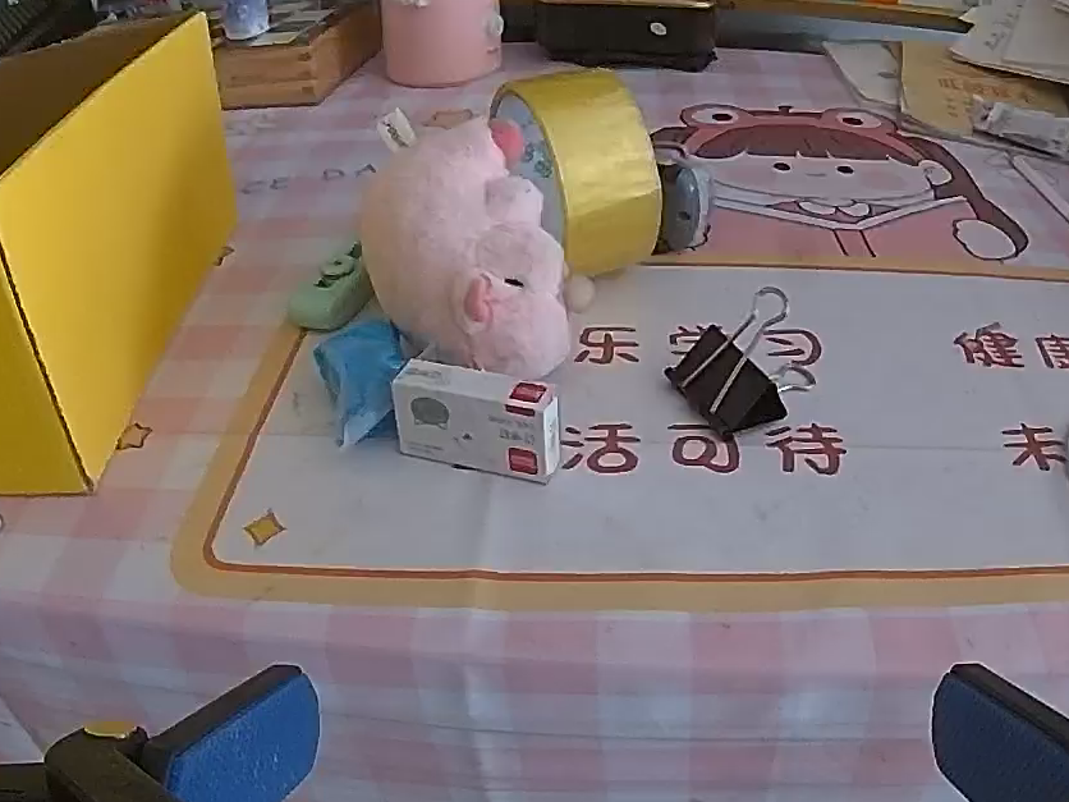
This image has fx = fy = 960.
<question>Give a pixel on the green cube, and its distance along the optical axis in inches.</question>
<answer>I can't tell, because I don't see any green cube.</answer>
<question>Do you see a yellow tape roll anywhere? Answer yes or no.</question>
<answer>Yes.</answer>
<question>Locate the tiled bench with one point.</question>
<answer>I can't tell, because I don't see any tiled bench.</answer>
<question>Where in the image do you see the pink plush pig, and how far from the camera (in inches)?</question>
<answer><466, 247>, 13.0 in</answer>
<question>Locate a black case and estimate the distance from the camera (inches).</question>
<answer><623, 13>, 25.0 in</answer>
